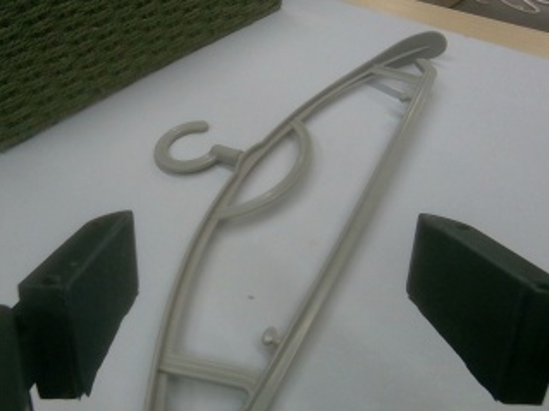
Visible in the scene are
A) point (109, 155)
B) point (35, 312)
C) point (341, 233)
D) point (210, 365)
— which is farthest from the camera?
point (109, 155)

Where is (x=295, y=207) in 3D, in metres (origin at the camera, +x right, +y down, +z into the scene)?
(0.014, 0.001, 0.270)

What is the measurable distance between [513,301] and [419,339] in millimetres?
149

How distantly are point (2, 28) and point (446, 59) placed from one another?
1.310 feet

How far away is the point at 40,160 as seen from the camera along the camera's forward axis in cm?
31.2

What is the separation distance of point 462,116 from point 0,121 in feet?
1.300

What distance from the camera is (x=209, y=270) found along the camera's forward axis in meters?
0.238

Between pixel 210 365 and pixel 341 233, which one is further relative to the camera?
pixel 341 233

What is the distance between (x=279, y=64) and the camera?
394mm

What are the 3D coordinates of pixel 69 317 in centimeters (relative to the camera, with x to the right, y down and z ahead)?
(-3.6, 2.0, 6.2)

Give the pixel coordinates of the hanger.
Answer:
[240, 169]

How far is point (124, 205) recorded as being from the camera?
27.7 centimetres

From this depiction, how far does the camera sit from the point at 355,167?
29.2 cm

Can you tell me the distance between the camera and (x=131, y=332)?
0.213m

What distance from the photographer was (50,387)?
0.214 ft

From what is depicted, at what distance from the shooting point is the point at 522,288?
0.232 ft

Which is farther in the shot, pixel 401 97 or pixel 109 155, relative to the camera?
pixel 401 97

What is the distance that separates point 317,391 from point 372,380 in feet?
0.093
